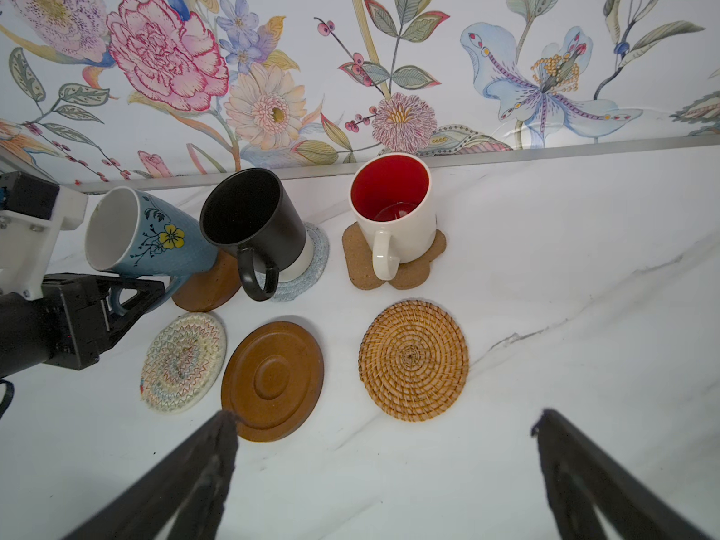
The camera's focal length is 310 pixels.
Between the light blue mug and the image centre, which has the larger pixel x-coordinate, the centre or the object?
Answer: The centre
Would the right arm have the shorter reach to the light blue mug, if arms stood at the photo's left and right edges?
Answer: No
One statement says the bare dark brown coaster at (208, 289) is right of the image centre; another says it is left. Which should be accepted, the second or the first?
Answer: The second
